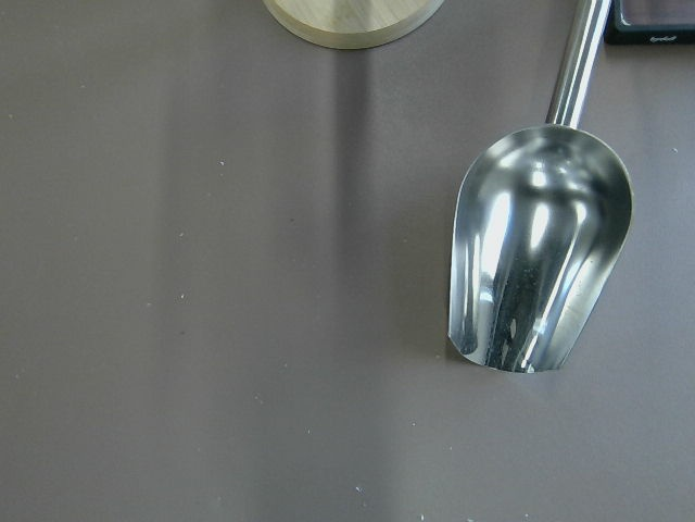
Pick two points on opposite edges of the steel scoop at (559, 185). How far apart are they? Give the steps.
Physical size ≈ 9.0 cm
Edges: (468, 170), (632, 198)
Size in the image = √((632 - 468)² + (198 - 170)²) = 166 px
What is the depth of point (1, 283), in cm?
35.5
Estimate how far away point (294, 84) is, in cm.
35.2
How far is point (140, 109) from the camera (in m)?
0.361
